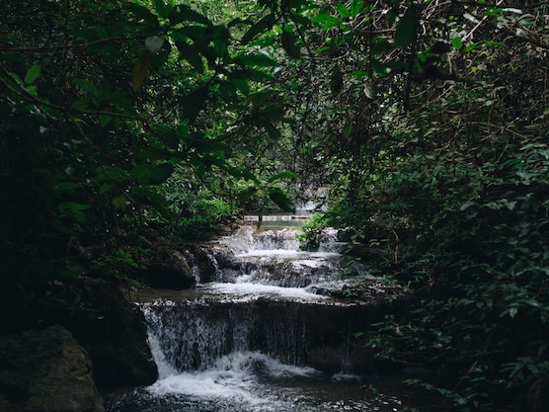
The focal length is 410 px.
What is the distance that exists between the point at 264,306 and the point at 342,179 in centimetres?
305

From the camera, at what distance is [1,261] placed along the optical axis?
1.85 m

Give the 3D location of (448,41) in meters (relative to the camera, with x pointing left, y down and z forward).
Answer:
(-1.32, -1.24, 3.09)

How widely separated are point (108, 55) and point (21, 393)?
2.54 metres

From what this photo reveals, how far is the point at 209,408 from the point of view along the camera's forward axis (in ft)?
17.8

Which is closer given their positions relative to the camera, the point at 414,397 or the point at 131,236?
the point at 131,236

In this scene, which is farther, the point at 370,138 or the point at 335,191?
the point at 335,191

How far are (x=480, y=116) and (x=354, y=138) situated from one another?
1275 mm

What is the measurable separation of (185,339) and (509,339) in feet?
16.2

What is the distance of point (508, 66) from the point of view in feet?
12.6

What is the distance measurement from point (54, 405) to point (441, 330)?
3618 mm

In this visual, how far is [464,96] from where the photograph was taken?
395 cm

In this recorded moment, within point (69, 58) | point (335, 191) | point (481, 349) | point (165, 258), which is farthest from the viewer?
point (165, 258)

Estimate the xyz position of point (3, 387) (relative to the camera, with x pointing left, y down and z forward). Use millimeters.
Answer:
(1914, 1283, 2831)

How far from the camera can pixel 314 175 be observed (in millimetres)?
5052

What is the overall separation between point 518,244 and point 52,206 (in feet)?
12.9

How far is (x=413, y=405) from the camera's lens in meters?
5.36

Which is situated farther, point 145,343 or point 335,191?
point 145,343

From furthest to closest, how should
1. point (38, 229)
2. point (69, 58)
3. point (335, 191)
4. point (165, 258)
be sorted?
point (165, 258) > point (335, 191) > point (69, 58) > point (38, 229)

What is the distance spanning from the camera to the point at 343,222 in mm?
5066

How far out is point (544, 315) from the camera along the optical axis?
3404 mm

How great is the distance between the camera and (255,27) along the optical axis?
3.83ft

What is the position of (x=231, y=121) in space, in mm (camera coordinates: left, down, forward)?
(536, -1059, 5050)
